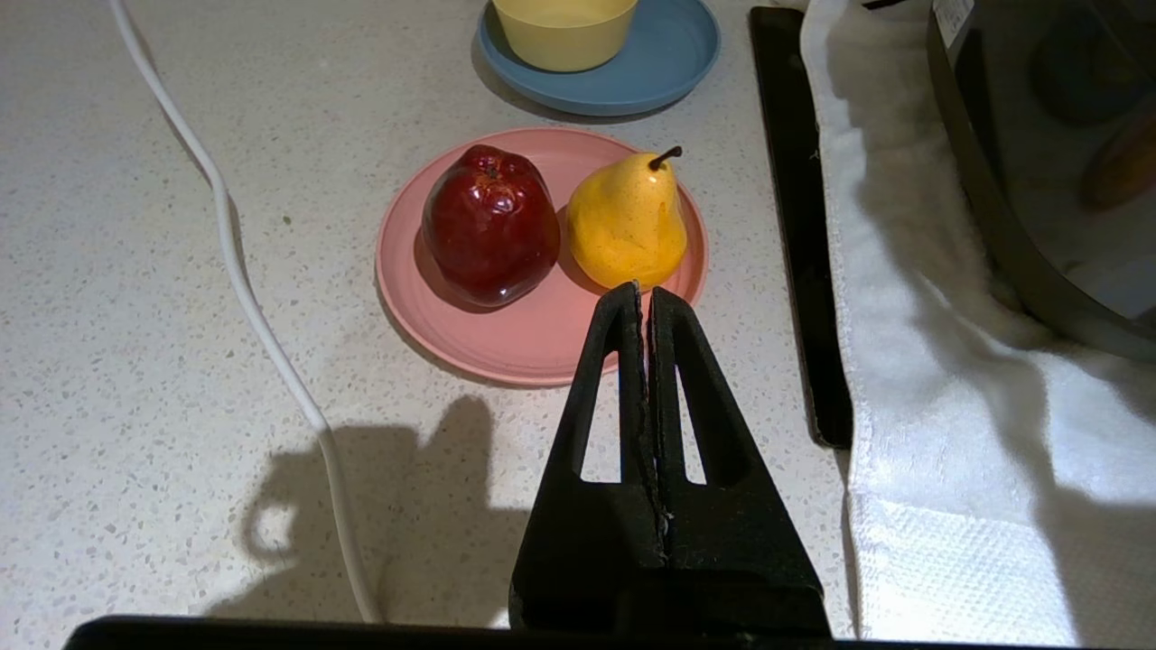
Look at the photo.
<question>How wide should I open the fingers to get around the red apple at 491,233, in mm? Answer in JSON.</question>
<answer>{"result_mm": 68}</answer>
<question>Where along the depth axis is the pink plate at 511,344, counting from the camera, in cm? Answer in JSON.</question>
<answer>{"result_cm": 33.2}</answer>
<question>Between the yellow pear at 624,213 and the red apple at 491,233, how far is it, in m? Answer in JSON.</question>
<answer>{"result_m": 0.070}</answer>
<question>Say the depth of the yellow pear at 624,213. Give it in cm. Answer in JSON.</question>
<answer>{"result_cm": 30.7}</answer>
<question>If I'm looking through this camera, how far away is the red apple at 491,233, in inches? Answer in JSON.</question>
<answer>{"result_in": 11.4}</answer>
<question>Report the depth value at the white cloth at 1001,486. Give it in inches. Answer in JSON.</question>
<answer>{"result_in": 11.9}</answer>
